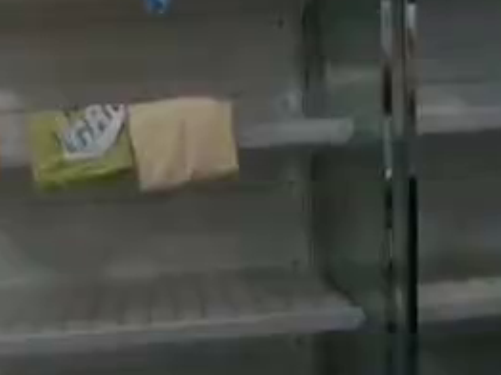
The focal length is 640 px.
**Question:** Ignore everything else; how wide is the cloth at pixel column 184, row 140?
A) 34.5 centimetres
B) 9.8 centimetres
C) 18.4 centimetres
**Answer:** C

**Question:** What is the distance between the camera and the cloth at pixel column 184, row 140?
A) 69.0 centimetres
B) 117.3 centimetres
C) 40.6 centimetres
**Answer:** B

